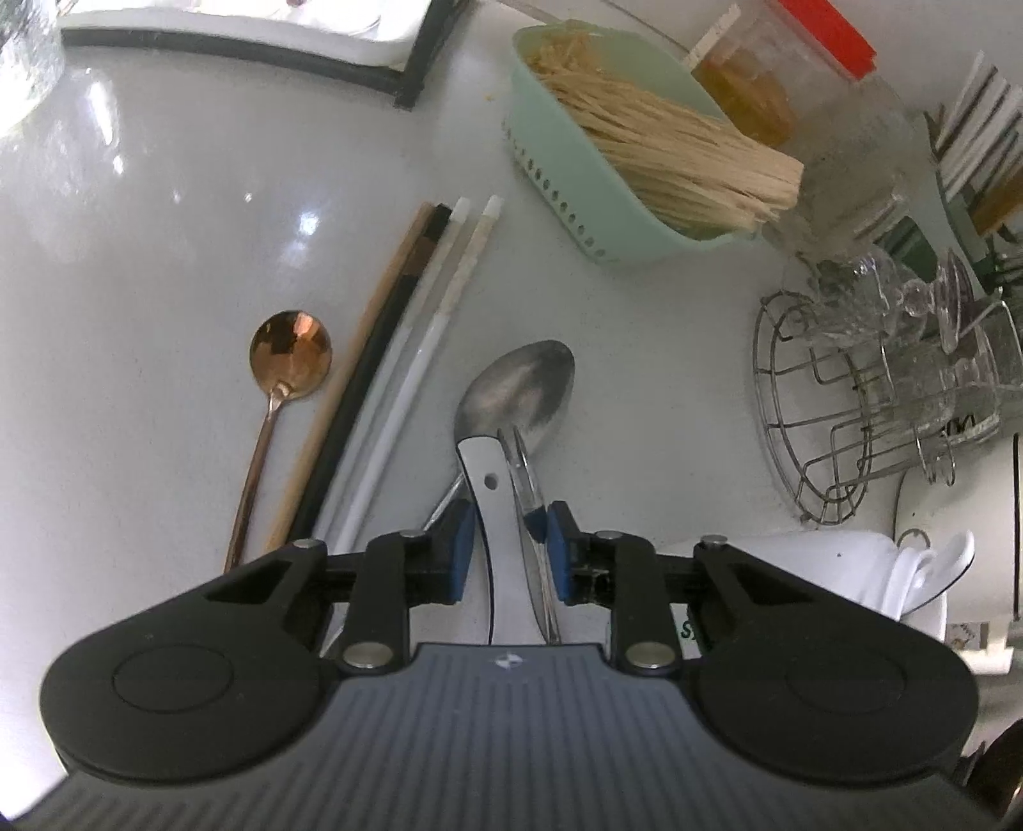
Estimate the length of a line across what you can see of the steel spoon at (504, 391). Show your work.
Actual size ≈ 3.8 cm
Edge pixels: (468, 387), (568, 400)
Apparent size = √((568 - 468)² + (400 - 387)²) = 101 px
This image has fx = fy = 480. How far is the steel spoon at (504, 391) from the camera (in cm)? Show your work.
Depth = focal length · actual size / apparent size = 480 · 3.8 / 101 = 18.1 cm
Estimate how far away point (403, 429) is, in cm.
17.8
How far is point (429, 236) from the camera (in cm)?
19.3
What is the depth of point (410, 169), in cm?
20.6
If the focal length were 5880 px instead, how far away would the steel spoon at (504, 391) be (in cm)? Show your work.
Depth = focal length · actual size / apparent size = 5880 · 3.8 / 101 = 221.2 cm
